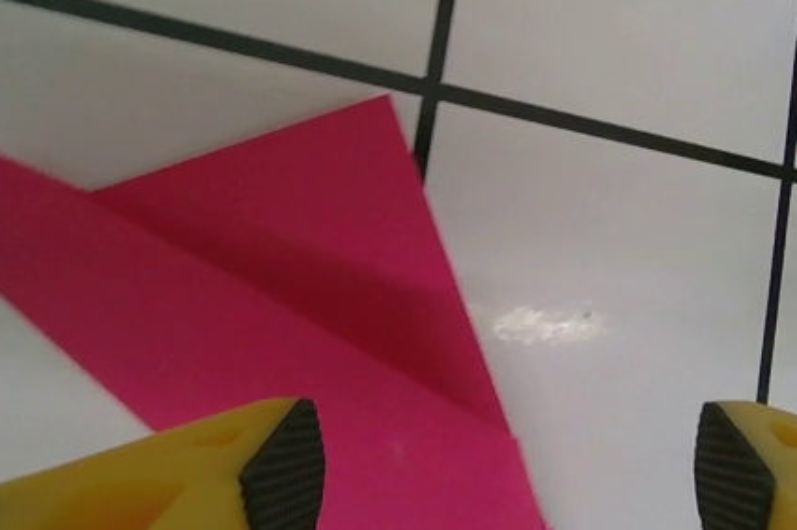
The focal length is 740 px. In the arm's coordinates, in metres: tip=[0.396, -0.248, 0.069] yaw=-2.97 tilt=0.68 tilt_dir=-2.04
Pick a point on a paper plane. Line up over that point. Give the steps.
Paper plane: at (279, 329)
Spot straight below the gripper: (377, 353)
Error right in the picture ≈ -0.019 m
Error up in the picture ≈ 0.006 m
Picture right, in the arm's axes = (cos(yaw), sin(yaw)) = (cos(-2.97), sin(-2.97)) = (-0.985, -0.171)
Picture up, in the arm's axes = (-sin(yaw), cos(yaw)) = (0.171, -0.985)
Move = error right × picture right + error up × picture up = -0.019 × (-0.985, -0.171) + 0.006 × (0.171, -0.985) = (0.020, -0.003) m
New position = tip + move = (0.396, -0.248) + (0.020, -0.003) = (0.416, -0.251) m
Distance to move = √(0.020² + (-0.003)²) = 0.02022 m
Lined up already (within 0.02 m)? 0.02022 ≥ 0.02, so no
